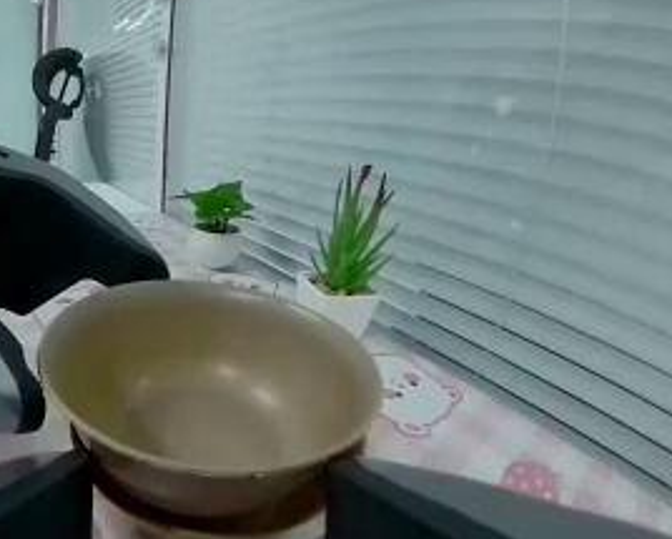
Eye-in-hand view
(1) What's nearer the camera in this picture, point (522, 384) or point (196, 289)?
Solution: point (196, 289)
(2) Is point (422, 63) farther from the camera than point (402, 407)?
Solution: Yes.
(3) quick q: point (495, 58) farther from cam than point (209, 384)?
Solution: Yes.
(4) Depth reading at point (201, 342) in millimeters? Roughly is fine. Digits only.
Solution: 125
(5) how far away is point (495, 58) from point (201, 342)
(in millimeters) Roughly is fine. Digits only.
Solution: 296
